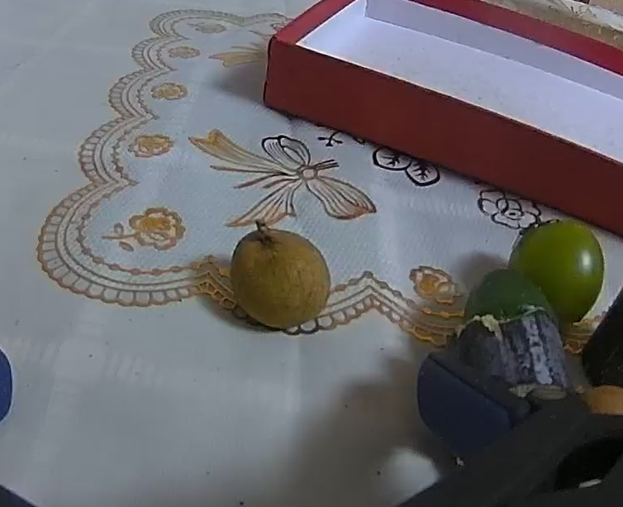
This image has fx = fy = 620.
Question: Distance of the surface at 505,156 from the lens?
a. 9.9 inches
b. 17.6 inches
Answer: a

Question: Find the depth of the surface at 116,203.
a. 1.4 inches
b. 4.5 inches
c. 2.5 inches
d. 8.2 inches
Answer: d

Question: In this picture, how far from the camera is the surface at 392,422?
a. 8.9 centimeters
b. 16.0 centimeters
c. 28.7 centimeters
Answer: b

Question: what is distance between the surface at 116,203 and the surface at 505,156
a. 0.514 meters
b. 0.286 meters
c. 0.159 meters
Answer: c

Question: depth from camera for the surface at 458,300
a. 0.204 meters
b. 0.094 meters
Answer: a

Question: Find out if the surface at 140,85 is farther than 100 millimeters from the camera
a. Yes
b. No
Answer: a

